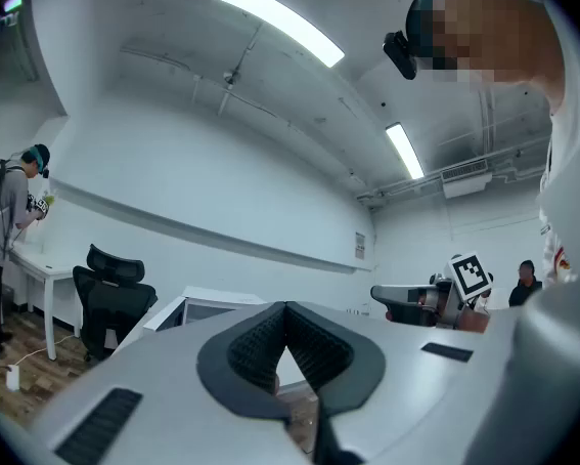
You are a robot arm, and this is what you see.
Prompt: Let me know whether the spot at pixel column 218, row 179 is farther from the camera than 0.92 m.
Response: yes

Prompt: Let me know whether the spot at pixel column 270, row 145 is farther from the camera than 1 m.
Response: yes

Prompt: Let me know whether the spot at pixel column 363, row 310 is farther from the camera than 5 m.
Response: no

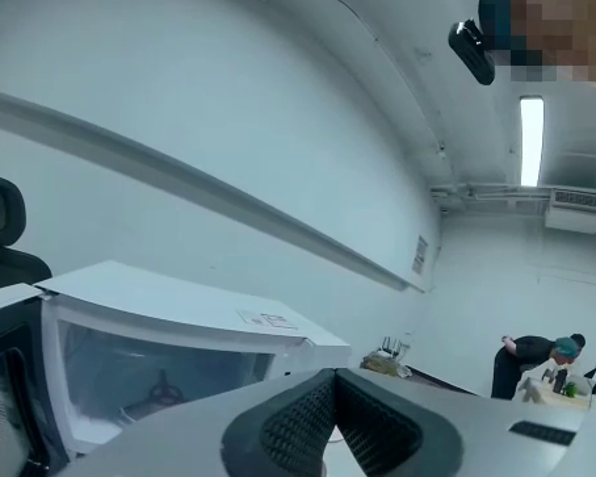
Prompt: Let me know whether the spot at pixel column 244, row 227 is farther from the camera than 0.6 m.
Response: yes

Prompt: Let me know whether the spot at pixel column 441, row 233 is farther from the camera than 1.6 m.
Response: yes

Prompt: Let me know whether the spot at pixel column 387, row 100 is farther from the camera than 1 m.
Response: yes

